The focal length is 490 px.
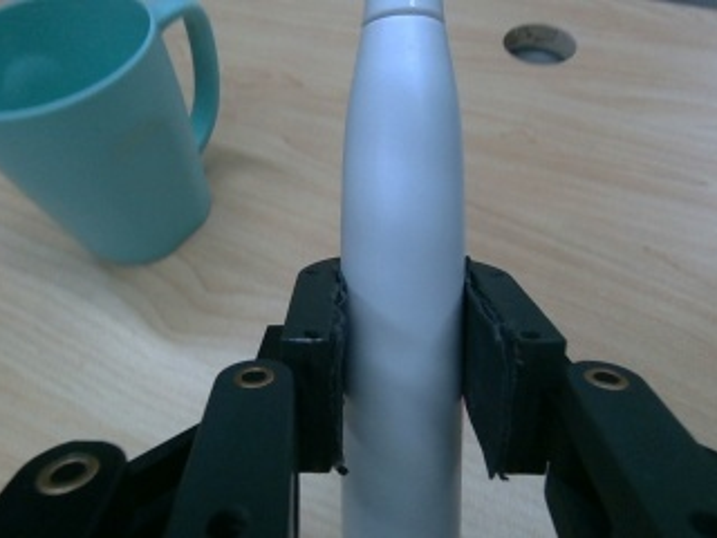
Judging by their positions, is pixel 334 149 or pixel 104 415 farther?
pixel 334 149

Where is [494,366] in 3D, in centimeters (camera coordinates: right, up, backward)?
(2.2, -1.6, -7.9)

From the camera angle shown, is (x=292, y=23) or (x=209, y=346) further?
(x=292, y=23)

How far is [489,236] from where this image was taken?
25.0 centimetres

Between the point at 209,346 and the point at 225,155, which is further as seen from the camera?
the point at 225,155

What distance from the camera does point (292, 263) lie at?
0.807 ft

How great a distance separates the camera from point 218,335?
0.740ft

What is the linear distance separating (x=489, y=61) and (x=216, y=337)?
25.6 cm

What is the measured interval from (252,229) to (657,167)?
22.7cm

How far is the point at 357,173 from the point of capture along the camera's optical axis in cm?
9.3

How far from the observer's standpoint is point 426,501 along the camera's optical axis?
9.4 cm

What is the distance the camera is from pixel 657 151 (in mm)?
278

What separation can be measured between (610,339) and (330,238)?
0.460 ft

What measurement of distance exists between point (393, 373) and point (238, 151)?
235mm

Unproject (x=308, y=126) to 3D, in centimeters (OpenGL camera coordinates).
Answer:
(-3.1, 8.9, -30.3)

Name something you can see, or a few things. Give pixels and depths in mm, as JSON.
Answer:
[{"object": "mug", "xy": [88, 135], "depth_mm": 180}, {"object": "toothbrush handle", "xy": [399, 279], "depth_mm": 89}]

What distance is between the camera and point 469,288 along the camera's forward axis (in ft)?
0.310

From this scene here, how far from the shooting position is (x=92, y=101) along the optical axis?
17.1 cm
